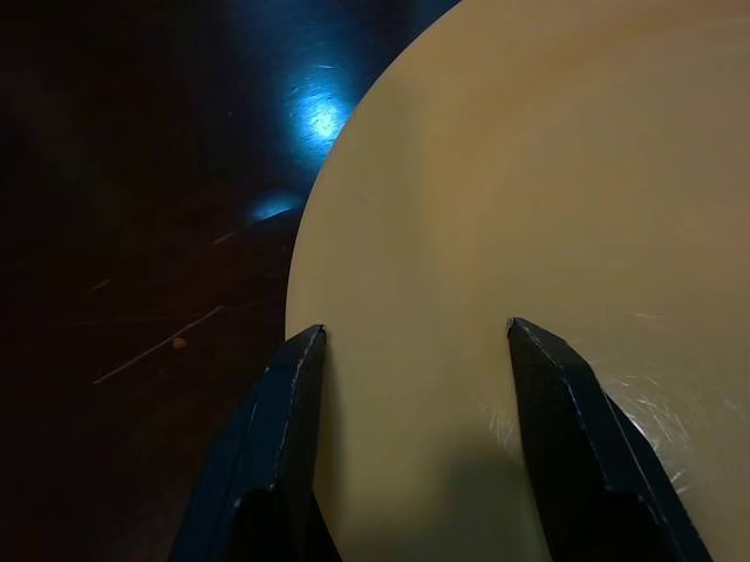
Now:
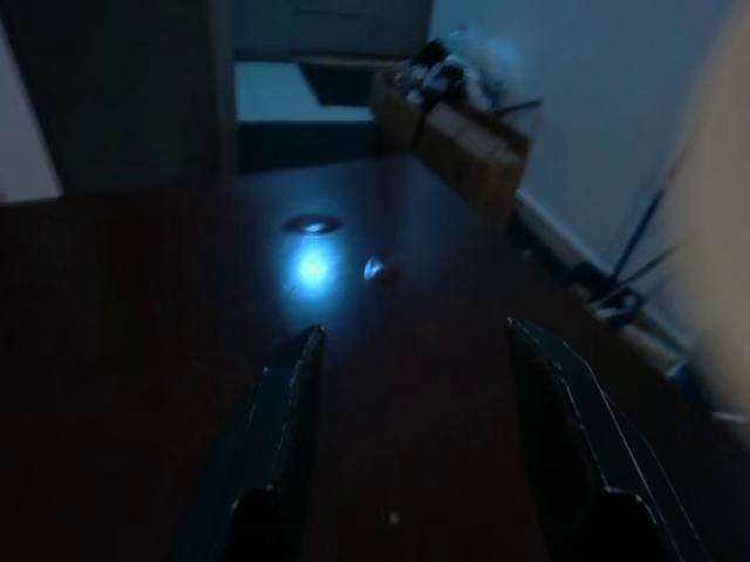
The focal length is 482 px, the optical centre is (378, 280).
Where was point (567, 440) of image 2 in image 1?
on the gripper
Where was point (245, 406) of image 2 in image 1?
on the gripper
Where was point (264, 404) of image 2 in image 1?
on the gripper
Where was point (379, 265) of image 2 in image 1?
out of view
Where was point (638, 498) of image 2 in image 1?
on the gripper
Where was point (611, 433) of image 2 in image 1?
on the gripper
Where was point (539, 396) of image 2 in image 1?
on the gripper
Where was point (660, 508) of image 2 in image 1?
on the gripper
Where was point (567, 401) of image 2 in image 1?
on the gripper
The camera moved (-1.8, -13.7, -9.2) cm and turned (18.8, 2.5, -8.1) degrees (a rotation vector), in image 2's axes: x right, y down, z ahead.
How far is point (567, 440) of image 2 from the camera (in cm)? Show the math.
Same point in image 1: it moves with the camera, so can't triangulate
Depth by eye ~ 7.5 cm
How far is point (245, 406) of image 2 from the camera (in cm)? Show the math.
Same point in image 1: it moves with the camera, so can't triangulate
Depth by eye ~ 8.1 cm
